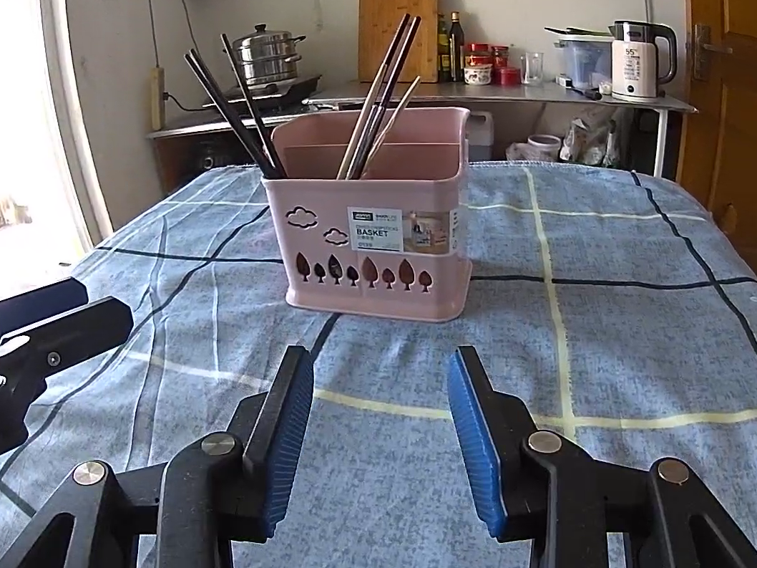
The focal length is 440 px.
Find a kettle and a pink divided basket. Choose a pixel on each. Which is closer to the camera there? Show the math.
Kettle: at (636, 77), depth ≈ 103.0 cm
Pink divided basket: at (373, 245), depth ≈ 31.6 cm
Depths: 31.6 < 103.0
Closer: pink divided basket
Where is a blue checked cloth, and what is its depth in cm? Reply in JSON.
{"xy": [612, 306], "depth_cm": 31.0}
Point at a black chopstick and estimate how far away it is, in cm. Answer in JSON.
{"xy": [246, 138], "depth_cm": 31.3}
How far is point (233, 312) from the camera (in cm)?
34.9
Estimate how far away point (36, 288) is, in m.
0.153
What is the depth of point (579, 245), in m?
0.397
